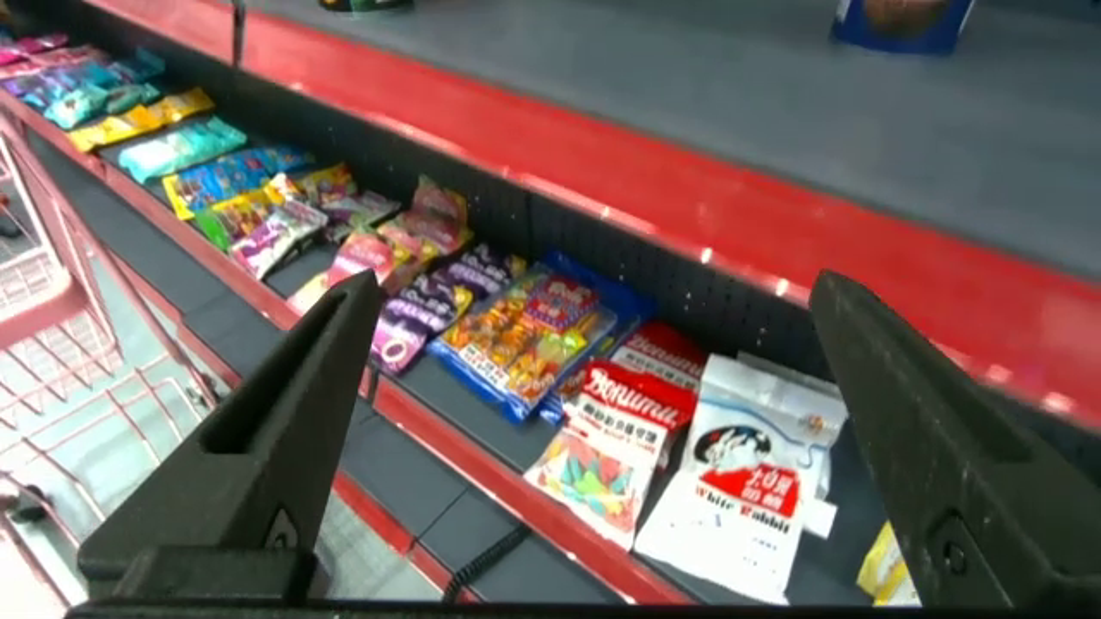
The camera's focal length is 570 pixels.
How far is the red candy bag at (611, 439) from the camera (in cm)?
60.7
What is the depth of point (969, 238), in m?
0.194
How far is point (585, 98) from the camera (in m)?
0.281
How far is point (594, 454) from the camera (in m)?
0.584
